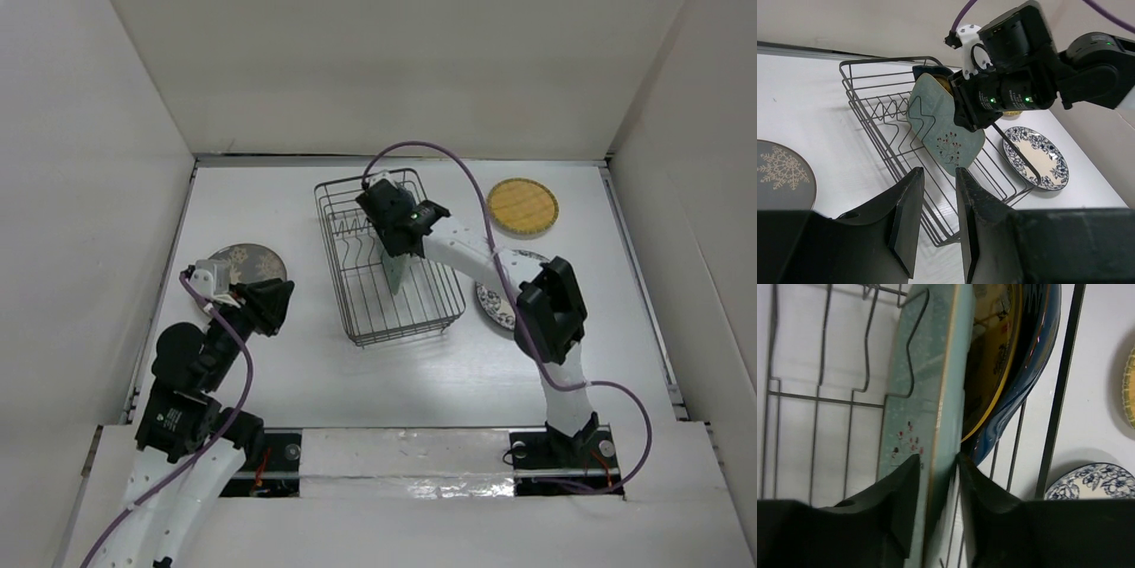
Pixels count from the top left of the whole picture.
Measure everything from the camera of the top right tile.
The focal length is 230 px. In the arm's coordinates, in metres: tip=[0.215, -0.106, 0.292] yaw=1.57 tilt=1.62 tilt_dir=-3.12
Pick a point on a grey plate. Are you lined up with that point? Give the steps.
Grey plate: pixel (781, 177)
Spot straight below the gripper: (877, 273)
Gap right in the image ≈ -0.182 m
Gap up in the image ≈ 0.123 m
Image right, in the arm's axes = (cos(yaw), sin(yaw)) = (cos(1.57), sin(1.57)) = (0.001, 1.000)
Image up, in the arm's axes = (-sin(yaw), cos(yaw)) = (-1.000, 0.001)
Move = gap right * image right + gap up * image up = -0.182 * (0.001, 1.000) + 0.123 * (-1.000, 0.001) = (-0.123, -0.182) m
New position = tip + move = (0.215, -0.106) + (-0.123, -0.182) = (0.092, -0.288) m
Length of the move = sqrt((-0.123)^2 + (-0.182)^2) = 0.220 m
Lined up (within 0.02 m)? 0.220 >= 0.02, so no
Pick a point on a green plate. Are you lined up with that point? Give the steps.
Green plate: pixel (943, 130)
Spot straight below the gripper: (877, 273)
Gap right in the image ≈ 0.072 m
Gap up in the image ≈ 0.250 m
Image right, in the arm's axes = (cos(yaw), sin(yaw)) = (cos(1.57), sin(1.57)) = (0.001, 1.000)
Image up, in the arm's axes = (-sin(yaw), cos(yaw)) = (-1.000, 0.001)
Move = gap right * image right + gap up * image up = 0.072 * (0.001, 1.000) + 0.250 * (-1.000, 0.001) = (-0.250, 0.072) m
New position = tip + move = (0.215, -0.106) + (-0.250, 0.072) = (-0.035, -0.034) m
Length of the move = sqrt((-0.250)^2 + 0.072^2) = 0.260 m
Lined up (within 0.02 m)? 0.260 >= 0.02, so no
